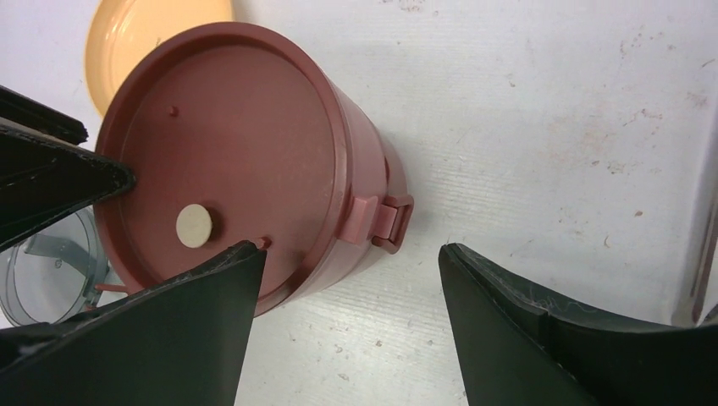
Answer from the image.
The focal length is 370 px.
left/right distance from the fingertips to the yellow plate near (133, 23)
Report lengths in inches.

10 in left, approximately.

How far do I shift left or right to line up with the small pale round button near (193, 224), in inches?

About 3 in left.

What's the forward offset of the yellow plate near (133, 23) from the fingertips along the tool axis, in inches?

14 in ahead.

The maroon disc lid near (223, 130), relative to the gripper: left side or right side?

The answer is left.

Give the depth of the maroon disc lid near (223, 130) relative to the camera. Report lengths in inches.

That's 7 in.

